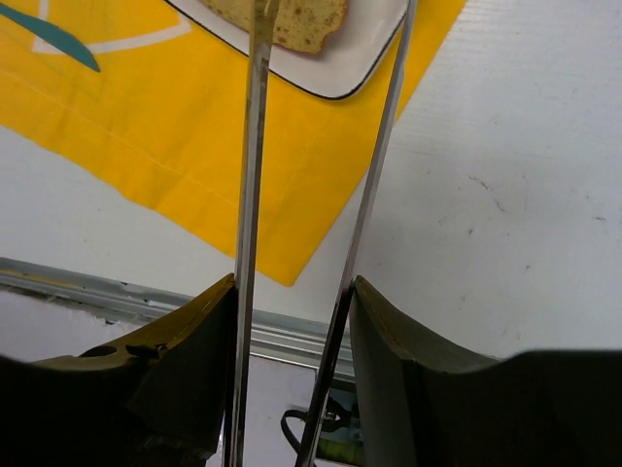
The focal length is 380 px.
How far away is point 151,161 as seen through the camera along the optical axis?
29.5cm

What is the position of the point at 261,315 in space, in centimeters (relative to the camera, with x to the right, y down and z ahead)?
(-4.4, 6.8, 34.0)

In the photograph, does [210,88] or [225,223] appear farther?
[225,223]

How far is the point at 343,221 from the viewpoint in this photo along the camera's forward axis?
0.951 feet

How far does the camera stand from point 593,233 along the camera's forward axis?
0.261m

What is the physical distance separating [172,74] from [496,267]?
272 mm

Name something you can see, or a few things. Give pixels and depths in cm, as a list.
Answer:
- yellow placemat [165, 126]: 28.1 cm
- white tray [364, 68]: 22.0 cm
- bread [296, 21]: 20.2 cm

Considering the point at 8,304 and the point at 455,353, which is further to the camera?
the point at 8,304

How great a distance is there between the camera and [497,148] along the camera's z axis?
0.250 metres

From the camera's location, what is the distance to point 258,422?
1.276 feet

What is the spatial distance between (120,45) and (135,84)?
1.02 inches

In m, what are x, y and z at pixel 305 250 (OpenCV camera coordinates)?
(-0.005, 0.009, 0.304)

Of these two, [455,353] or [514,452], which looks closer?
[514,452]

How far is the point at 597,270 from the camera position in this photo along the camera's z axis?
27.1cm

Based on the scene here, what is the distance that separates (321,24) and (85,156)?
21.8 cm

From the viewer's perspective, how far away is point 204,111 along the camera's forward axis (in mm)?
271

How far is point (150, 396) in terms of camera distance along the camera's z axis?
62mm

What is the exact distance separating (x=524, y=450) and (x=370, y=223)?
25.4cm
